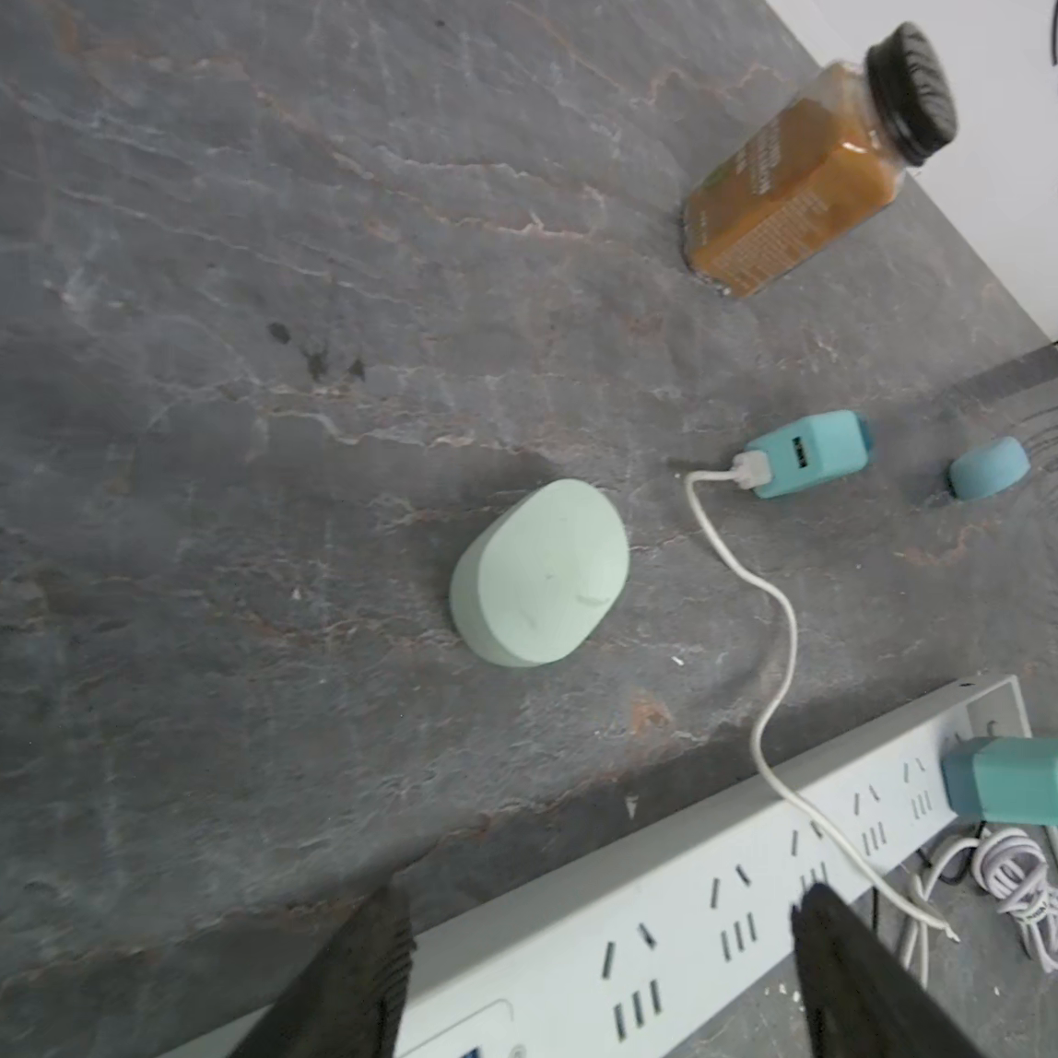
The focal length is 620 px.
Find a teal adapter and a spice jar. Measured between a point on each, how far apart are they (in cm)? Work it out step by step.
Teal adapter: at (1018, 780), depth ≈ 25.7 cm
Spice jar: at (816, 172), depth ≈ 23.8 cm
Difference across the image ≈ 24.3 cm
Depth difference = 25.7 − 23.8 = 1.9 cm
Total distance = √(difference across the image² + depth difference²) = √(24.3² + 1.9²) = 24.4 cm
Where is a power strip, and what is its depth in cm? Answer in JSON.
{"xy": [570, 979], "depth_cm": 14.9}
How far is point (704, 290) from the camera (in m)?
0.294
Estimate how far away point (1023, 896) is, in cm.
35.0
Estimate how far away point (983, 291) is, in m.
0.568
